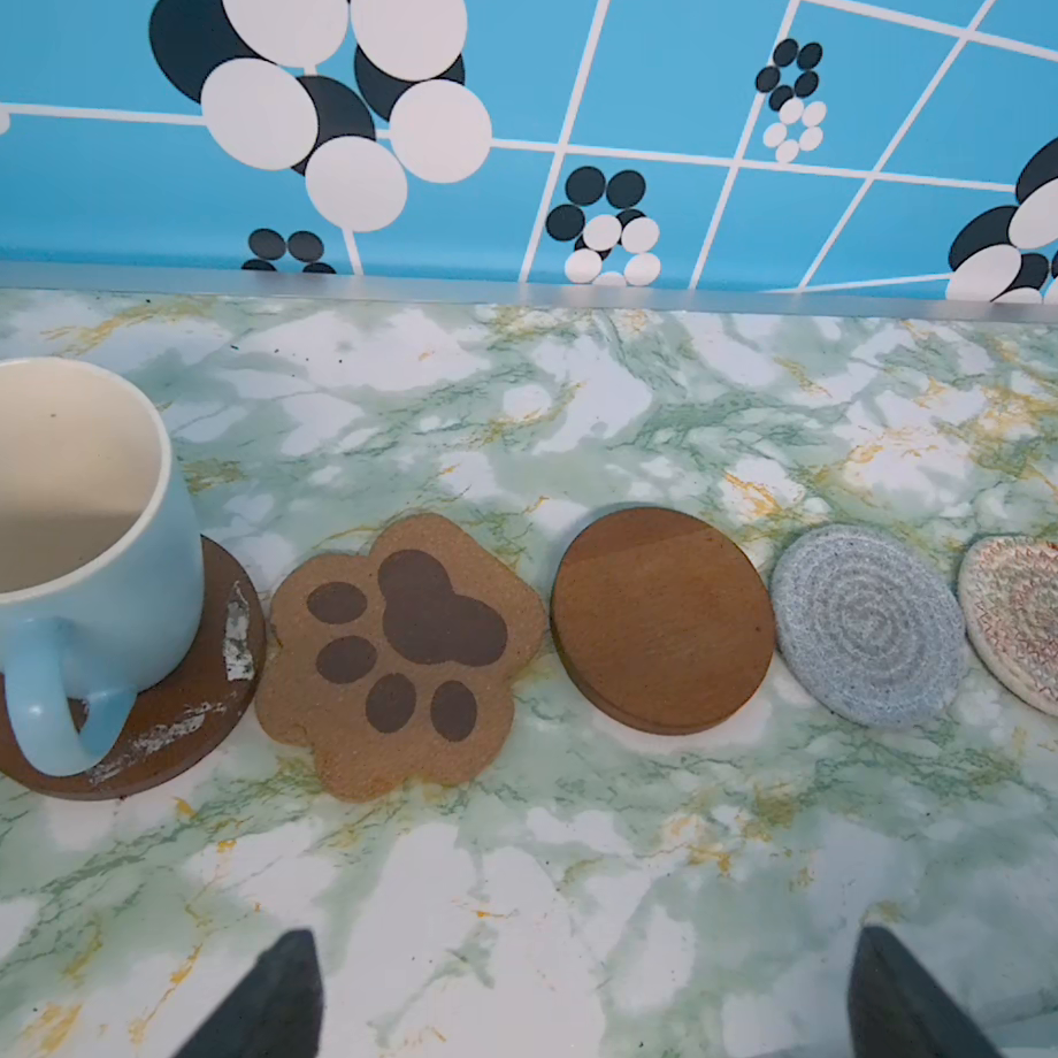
Does dragging the mug leftward take it away from the middle of the image? Return JSON. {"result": "yes"}
Stitching this image onto the right end of a panorama, would the mug sit nearer the stitch line than the far edge? Return JSON. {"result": "yes"}
